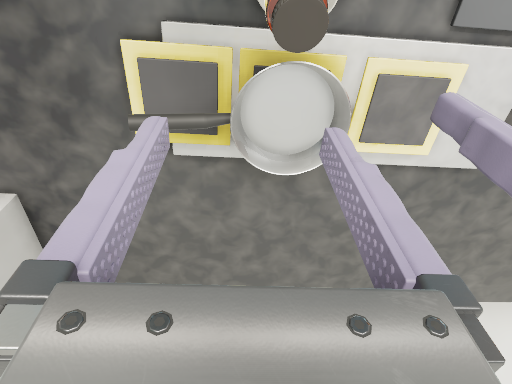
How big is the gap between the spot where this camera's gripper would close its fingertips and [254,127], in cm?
32.4

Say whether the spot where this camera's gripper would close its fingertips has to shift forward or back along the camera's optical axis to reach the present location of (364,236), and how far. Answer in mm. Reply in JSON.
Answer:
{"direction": "back", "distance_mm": 56}

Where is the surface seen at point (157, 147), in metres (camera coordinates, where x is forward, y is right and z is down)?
(0.138, -0.044, -0.020)

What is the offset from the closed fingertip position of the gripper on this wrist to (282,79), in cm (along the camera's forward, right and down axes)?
(27.4, 4.2, -13.0)

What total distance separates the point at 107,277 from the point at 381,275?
81mm

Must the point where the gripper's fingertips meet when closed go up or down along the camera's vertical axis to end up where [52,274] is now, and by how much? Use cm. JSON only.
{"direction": "down", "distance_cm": 4.8}

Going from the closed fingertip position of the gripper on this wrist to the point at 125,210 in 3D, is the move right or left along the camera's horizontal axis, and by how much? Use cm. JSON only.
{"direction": "left", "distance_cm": 3.7}

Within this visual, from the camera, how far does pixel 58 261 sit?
0.243ft

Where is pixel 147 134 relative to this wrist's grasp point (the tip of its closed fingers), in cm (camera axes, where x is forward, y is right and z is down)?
(-2.7, -4.4, 0.4)

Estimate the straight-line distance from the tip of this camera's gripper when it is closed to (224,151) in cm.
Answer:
36.2

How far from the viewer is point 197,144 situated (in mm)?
512

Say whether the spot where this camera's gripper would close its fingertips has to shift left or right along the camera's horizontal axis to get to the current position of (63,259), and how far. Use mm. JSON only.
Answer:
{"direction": "left", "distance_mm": 43}

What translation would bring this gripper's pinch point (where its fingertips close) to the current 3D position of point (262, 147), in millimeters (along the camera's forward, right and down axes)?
(337, 15, -43)

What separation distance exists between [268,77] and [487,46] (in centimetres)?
31.2

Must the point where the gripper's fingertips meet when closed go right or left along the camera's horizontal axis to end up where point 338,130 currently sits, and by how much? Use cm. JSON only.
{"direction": "right", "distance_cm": 4.7}

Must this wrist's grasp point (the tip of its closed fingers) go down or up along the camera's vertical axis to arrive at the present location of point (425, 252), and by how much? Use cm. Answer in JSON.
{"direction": "down", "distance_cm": 4.7}

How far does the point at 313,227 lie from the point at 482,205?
1.113ft

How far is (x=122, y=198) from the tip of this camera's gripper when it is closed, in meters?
0.082

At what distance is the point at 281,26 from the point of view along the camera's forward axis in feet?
1.044

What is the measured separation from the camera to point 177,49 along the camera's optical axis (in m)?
0.421
